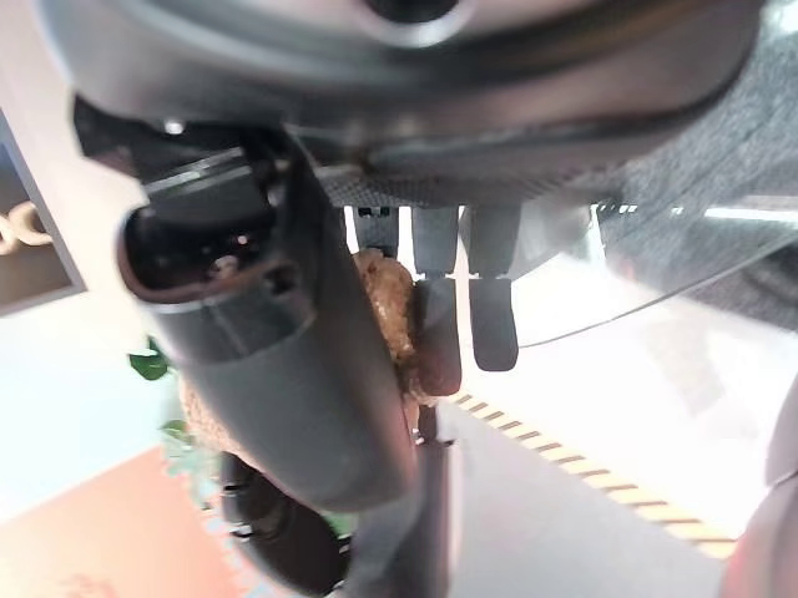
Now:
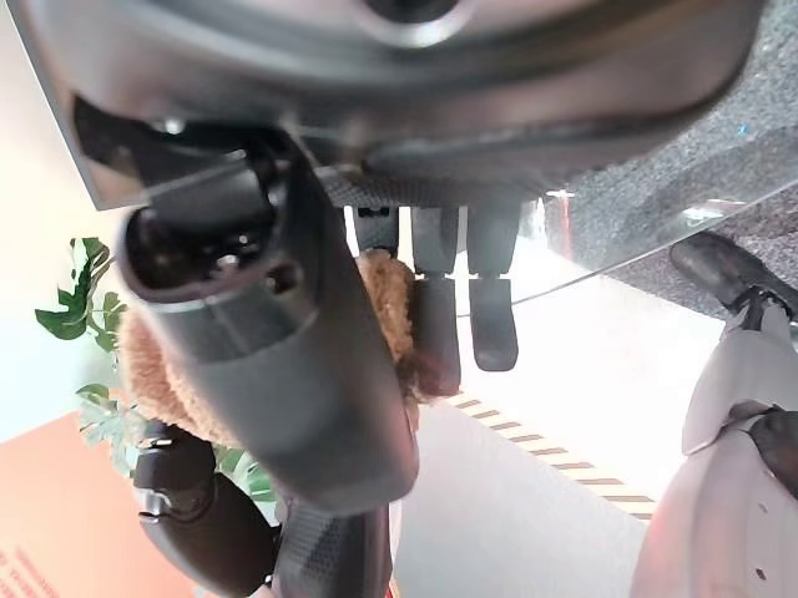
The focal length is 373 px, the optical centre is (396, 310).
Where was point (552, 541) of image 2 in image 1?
[637, 585]
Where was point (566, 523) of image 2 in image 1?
[652, 566]
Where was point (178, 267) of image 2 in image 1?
on the gripper
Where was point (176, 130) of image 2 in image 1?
on the gripper
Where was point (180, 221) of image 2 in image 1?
on the gripper
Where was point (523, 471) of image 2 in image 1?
[597, 507]
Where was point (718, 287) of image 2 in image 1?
out of view
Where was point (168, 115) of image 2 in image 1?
on the gripper
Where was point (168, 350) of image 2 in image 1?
on the gripper
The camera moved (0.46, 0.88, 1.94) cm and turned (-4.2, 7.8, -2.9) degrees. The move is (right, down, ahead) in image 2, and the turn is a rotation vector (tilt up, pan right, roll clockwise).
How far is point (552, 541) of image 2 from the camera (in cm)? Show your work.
In image 1: (637, 585)
Lens distortion: small
With the camera's turn undone = (637, 585) rotated by (4.2, -7.8, 2.9) degrees = (550, 537)
Disparity in y = 537 - 541 = -4 px, too small to triangulate
Depth by eye ~ 110.9 cm
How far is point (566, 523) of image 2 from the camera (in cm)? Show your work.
In image 1: (652, 566)
Lens distortion: small
With the camera's turn undone = (652, 566) rotated by (4.2, -7.8, 2.9) degrees = (563, 521)
Disparity in x = 563 - 566 = -3 px, too small to triangulate
Depth by eye ~ 103.6 cm
